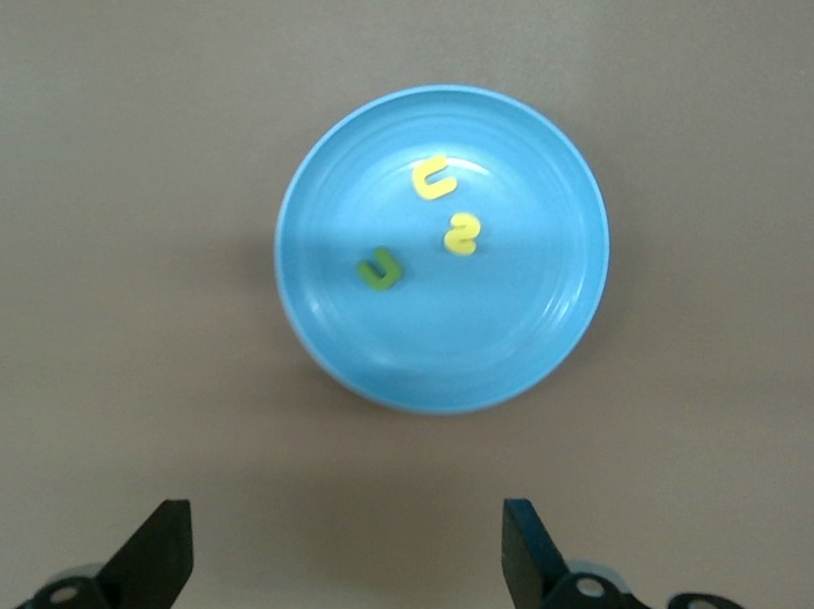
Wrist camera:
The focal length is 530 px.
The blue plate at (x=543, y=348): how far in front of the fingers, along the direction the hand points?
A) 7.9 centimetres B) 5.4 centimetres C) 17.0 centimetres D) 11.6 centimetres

C

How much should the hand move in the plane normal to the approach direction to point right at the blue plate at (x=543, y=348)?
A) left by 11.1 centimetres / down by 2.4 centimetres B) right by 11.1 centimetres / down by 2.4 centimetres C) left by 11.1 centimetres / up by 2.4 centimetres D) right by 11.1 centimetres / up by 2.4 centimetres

D

